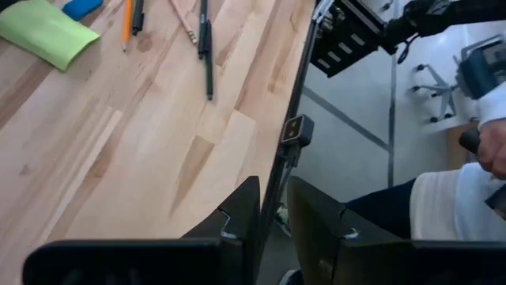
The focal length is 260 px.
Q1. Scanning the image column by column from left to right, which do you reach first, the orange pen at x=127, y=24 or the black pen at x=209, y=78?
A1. the orange pen

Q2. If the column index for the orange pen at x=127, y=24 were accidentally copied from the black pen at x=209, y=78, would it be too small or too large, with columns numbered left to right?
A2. too large

